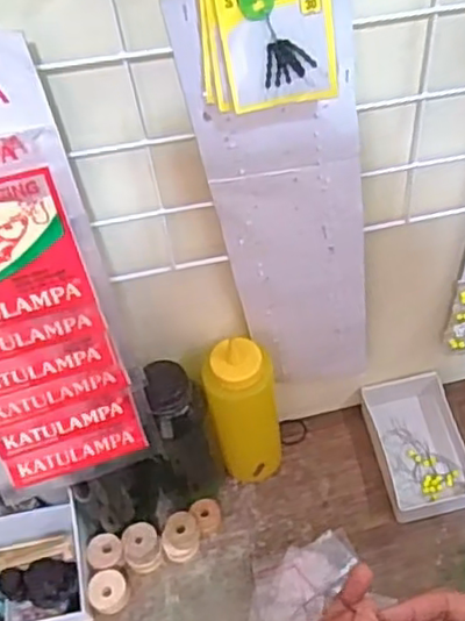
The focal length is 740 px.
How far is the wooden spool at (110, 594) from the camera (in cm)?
67.2
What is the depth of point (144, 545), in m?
0.669
